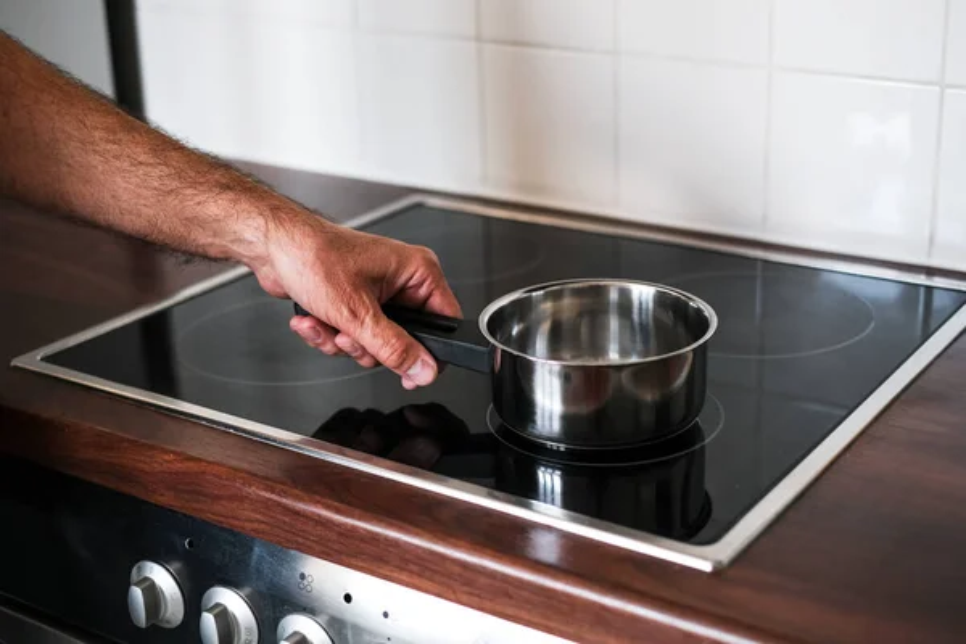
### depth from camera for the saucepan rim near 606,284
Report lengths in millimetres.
about 1389 millimetres

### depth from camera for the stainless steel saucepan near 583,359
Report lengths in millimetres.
about 1394 millimetres

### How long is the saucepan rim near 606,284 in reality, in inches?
about 5.8 inches

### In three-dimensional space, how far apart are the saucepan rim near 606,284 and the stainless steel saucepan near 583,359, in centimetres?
about 5.0 centimetres

